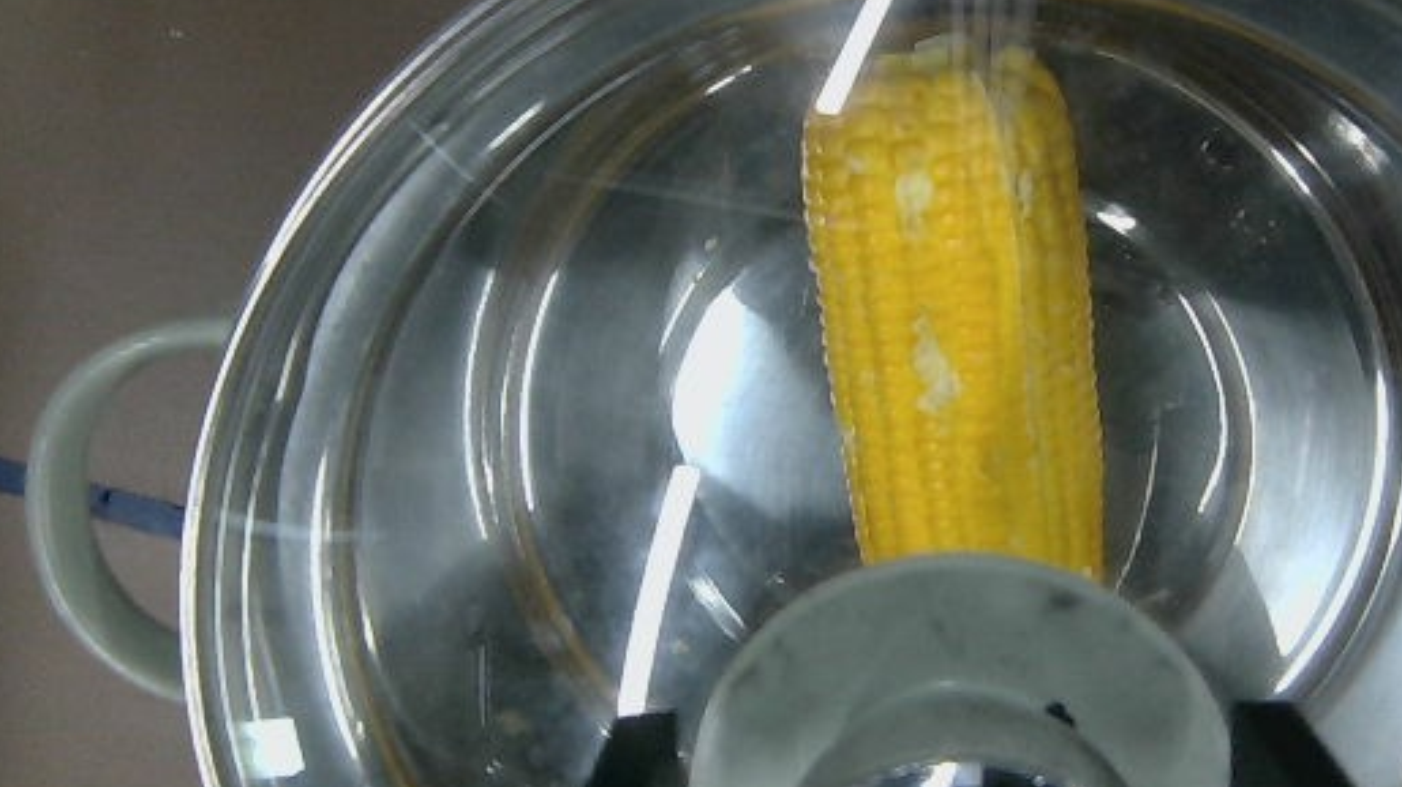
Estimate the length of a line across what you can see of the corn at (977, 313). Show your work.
Real size ≈ 5.0 cm
Endpoints: (822, 327), (1090, 303)
Size in pixels = sqrt((1090 - 822)^2 + (327 - 303)^2) = 269 px
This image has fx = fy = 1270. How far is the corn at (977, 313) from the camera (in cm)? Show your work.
Distance from the camera = focal length * real size / size in pixels = 1270 * 5.0 / 269 = 23.6 cm
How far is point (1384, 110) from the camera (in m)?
0.186
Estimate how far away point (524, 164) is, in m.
0.200
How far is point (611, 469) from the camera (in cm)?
27.9
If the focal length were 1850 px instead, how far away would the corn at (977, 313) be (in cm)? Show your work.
Distance from the camera = focal length * real size / size in pixels = 1850 * 5.0 / 269 = 34.4 cm
